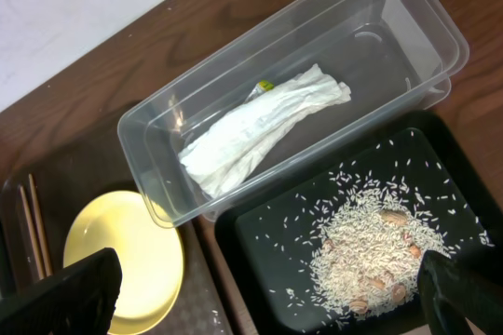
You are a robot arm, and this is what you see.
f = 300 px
[request] Would the gripper have to move left or right to meet the black tray at (424, 143)?
[reply] right
[request] How much does the wrist need to advance for the fingertips to be even with the black tray at (424, 143)?
[reply] 9.5 inches
[request] Approach-axis distance from fingertips to the white napkin at (222, 157), please.
[reply] 9.8 inches
[request] In this wrist-cam shot, is the white napkin at (222, 157) on the left or the right side of the fingers?
[reply] left
